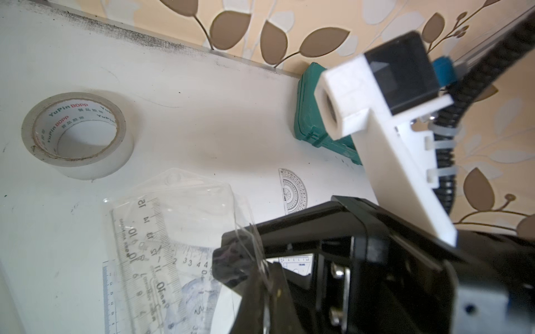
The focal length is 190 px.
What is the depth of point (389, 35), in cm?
45.6
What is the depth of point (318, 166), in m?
0.419
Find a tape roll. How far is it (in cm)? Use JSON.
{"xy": [77, 136], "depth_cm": 26.2}
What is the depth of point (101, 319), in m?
0.213
